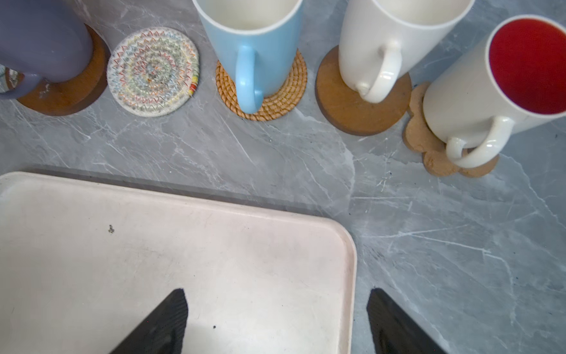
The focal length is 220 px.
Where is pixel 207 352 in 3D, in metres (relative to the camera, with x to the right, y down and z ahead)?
(-0.073, 0.157, 0.208)

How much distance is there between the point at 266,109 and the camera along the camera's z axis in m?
0.247

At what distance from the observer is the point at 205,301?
0.705 ft

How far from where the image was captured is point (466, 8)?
14.6 cm

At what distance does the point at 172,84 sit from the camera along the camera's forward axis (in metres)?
0.247

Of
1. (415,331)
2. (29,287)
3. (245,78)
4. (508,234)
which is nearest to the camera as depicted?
(415,331)

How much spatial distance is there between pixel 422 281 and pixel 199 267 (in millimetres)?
230

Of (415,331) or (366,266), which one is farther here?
(366,266)

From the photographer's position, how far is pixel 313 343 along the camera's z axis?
21.1 centimetres

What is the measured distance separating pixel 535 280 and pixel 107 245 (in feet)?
1.461

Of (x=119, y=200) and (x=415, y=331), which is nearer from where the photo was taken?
(x=415, y=331)

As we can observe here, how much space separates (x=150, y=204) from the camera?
0.747 ft

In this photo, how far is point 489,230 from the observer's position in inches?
9.36

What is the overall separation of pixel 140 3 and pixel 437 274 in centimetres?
45.6

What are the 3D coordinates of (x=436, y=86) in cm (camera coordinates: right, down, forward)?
(15.8, -8.8, 22.6)

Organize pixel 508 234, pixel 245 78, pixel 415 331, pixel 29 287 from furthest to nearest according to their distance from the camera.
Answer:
pixel 508 234 → pixel 29 287 → pixel 245 78 → pixel 415 331

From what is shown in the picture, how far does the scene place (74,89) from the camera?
0.238m

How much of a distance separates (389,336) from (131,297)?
23.9cm

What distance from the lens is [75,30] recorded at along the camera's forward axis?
8.63 inches

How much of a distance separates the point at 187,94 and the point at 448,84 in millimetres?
269

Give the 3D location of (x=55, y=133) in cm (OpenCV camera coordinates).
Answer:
(-25.6, -4.6, 24.1)

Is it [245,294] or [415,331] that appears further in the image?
[245,294]

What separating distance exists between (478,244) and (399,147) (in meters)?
0.126
